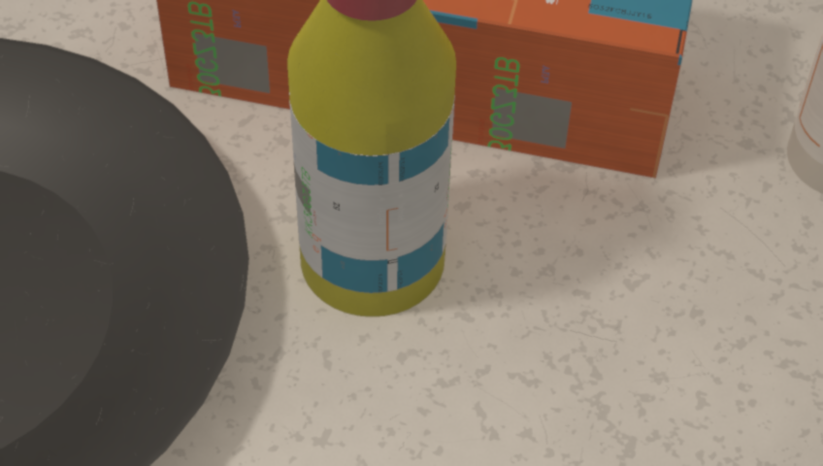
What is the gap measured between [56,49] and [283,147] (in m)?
0.097

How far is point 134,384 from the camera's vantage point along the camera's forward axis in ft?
1.722

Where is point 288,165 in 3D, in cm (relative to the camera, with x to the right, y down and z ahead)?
(-4.8, -2.6, 60.2)

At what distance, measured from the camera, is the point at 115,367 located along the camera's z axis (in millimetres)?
534

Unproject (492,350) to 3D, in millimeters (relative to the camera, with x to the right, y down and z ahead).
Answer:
(29, 42, 550)

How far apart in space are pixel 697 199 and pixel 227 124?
0.187m

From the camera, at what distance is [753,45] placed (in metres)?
0.648

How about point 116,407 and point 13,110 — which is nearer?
point 116,407

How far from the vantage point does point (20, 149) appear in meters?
0.595

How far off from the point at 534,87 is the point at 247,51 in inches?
4.44

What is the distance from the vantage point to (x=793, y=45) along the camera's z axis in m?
0.648

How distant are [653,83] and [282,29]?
14.1cm

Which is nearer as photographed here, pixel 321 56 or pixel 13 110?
pixel 321 56

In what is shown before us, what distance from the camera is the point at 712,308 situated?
1.847 feet

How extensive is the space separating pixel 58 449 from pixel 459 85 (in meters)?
0.201

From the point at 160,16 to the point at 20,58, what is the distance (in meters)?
0.059

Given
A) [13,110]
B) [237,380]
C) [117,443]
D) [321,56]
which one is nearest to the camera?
[321,56]

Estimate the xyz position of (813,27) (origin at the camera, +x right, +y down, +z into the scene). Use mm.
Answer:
(171, -87, 655)

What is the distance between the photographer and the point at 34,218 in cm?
57.8

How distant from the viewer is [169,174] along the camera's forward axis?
1.888 ft

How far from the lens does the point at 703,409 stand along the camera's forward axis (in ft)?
1.759

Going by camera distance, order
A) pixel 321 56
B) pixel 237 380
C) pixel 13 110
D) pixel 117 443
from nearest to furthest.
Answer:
pixel 321 56 < pixel 117 443 < pixel 237 380 < pixel 13 110
